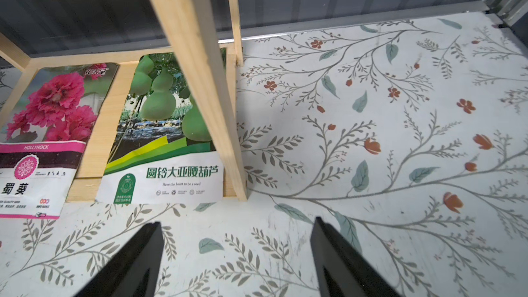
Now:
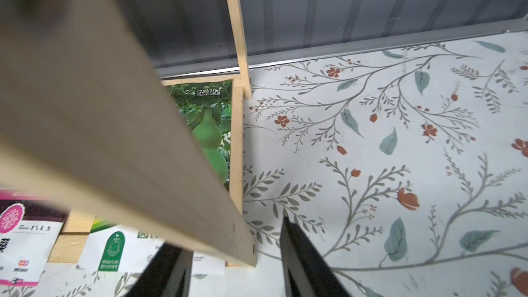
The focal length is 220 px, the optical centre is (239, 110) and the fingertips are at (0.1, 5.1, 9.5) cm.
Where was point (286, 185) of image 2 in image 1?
[273, 138]
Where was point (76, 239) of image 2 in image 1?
[90, 182]
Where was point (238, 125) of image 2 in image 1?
[231, 88]
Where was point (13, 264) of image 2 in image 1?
[34, 202]
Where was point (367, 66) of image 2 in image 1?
[346, 39]
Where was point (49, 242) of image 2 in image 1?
[66, 184]
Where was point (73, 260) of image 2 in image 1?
[90, 198]
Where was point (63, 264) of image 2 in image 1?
[80, 202]
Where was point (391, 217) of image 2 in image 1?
[357, 159]
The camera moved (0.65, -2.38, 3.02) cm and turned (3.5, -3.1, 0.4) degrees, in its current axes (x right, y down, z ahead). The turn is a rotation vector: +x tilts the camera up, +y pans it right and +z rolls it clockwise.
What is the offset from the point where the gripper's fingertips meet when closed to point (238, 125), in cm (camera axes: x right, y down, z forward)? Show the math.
Match in image 1: (231, 88)
Lens distortion: small, but non-square pixels can throw off triangulation
Depth by eye ≈ 22.7 cm
Right of the camera = (x - centre x) * depth / focal length = (238 - 239) * 22.7 / 220 = -0.1 cm
Down from the camera = (y - centre y) * depth / focal length = (125 - 110) * 22.7 / 220 = 1.5 cm
Offset = (right, down, depth) - fingertips = (-0.1, 1.5, 22.7) - (0.1, 5.1, 9.5) = (-0.2, -3.6, 13.2) cm
Between the fingers? no
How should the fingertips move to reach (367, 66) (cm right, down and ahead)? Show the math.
Match in image 1: (346, 39)
Lens distortion: small, but non-square pixels can throw off triangulation
Depth by eye ≈ 27.5 cm
Right of the camera ≈ 16.1 cm
Down from the camera ≈ -5.1 cm
Offset = (right, down, depth) - fingertips = (16.1, -5.1, 27.5) - (0.1, 5.1, 9.5) = (16.0, -10.2, 18.0) cm
Between the fingers? no
